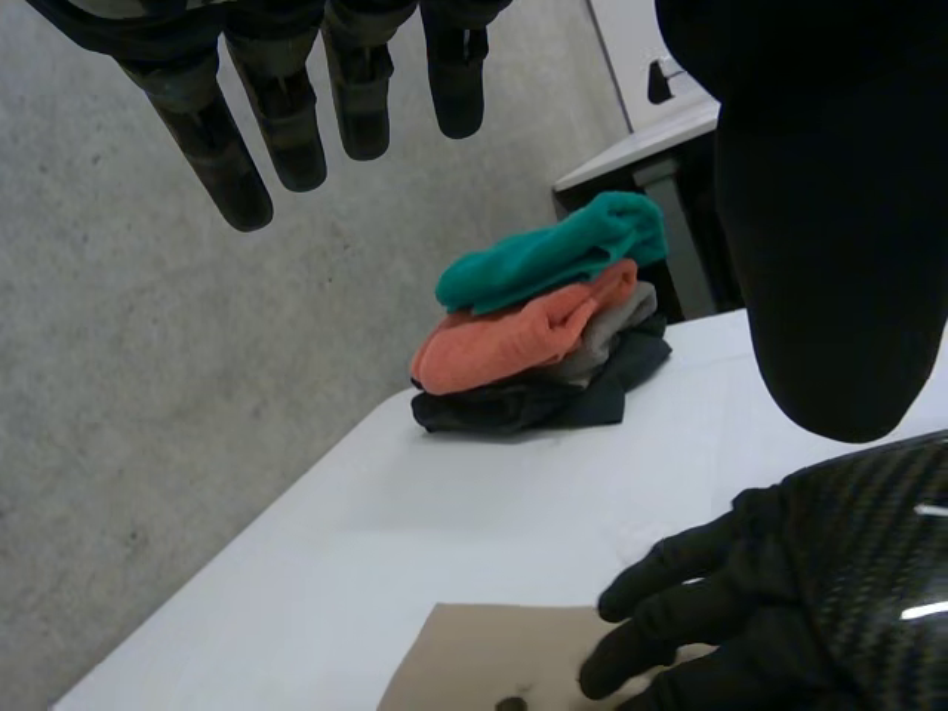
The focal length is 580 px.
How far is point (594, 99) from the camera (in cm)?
224.6
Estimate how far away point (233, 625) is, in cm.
50.2
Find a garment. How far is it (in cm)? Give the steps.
Location: (471, 351)
Edge pixels: (412, 367), (627, 298)
Size in the image = sqrt((627 - 412)**2 + (367 - 298)**2) = 226 px
Actual size ~ 24.3 cm
Distance from the camera = focal length * actual size / size in the image = 580 * 24.3 / 226 = 62.4 cm
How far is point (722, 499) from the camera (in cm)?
38.9
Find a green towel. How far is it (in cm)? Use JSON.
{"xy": [619, 225], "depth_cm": 53.5}
